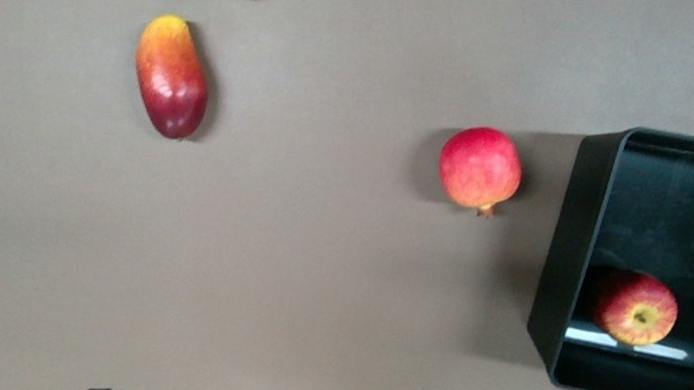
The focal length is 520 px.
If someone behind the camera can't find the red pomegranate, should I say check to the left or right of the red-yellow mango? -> right
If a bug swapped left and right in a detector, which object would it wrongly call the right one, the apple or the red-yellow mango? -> the red-yellow mango
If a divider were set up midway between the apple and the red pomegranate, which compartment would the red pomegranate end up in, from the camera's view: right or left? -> left
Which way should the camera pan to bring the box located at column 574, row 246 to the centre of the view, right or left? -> right
